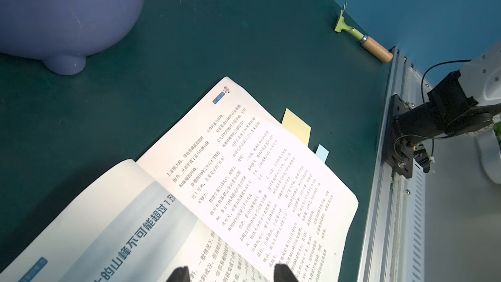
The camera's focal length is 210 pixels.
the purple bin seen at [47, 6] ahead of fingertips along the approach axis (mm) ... 100
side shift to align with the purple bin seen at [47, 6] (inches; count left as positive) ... +4.9
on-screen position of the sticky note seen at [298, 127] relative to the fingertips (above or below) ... above
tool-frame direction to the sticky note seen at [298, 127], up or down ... down
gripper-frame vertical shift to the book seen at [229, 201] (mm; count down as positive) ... +63
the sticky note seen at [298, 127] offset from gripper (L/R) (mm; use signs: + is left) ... -96
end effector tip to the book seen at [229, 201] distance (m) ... 0.123
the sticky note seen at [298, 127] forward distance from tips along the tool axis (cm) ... 21.7
